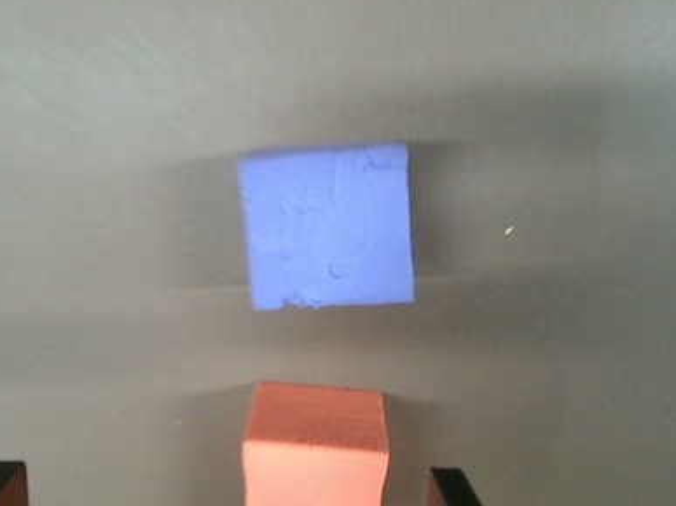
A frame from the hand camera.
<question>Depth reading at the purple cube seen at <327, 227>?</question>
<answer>Somewhere near 0.248 metres.</answer>
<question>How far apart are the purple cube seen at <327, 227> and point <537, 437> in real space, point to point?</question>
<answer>I get 0.160 metres.</answer>
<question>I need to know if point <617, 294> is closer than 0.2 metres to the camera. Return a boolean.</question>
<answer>False</answer>
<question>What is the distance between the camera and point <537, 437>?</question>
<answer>About 0.330 metres.</answer>
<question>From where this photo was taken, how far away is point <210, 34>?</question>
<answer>That's 0.288 metres.</answer>
